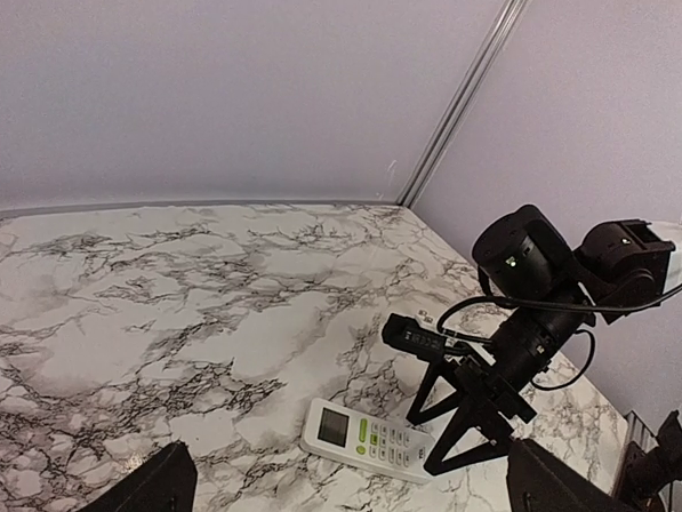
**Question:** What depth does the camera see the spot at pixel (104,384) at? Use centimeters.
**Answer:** Approximately 27.7 cm.

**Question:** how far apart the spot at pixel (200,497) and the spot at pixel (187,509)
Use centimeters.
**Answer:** Approximately 20.3 cm.

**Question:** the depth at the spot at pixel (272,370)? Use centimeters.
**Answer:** Approximately 37.4 cm.

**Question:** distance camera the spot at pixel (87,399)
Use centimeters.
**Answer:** Approximately 25.9 cm.

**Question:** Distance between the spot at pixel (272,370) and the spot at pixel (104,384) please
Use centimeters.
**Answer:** Approximately 16.6 cm.

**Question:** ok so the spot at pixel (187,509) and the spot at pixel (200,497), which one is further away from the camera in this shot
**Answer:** The spot at pixel (200,497).

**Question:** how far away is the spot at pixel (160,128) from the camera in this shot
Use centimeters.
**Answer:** Approximately 47.7 cm.

